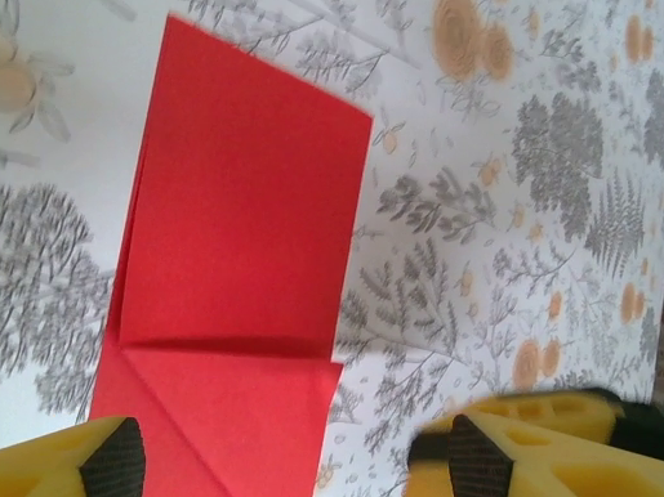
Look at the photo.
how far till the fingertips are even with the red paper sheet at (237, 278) Approximately 8.4 centimetres.
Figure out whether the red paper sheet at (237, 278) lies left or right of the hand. That's left.
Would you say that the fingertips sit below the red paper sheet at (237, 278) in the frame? Yes.
